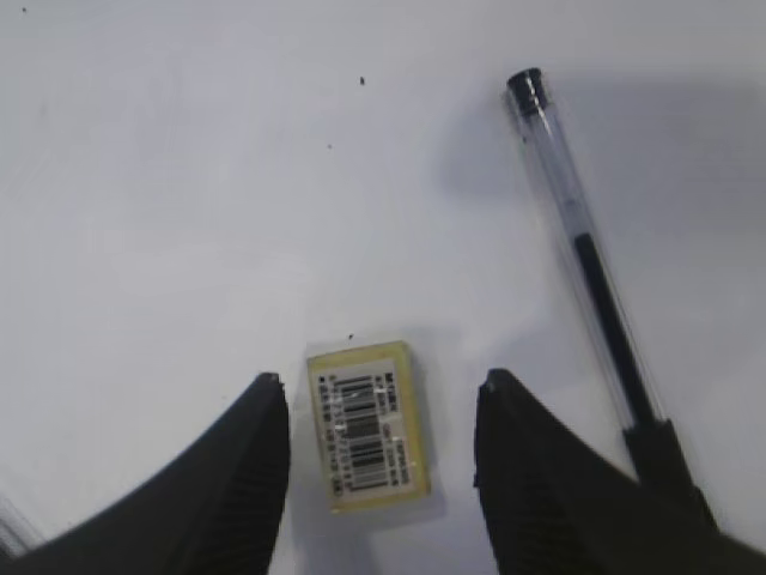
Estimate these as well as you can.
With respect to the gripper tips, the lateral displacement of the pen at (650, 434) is 6cm to the right.
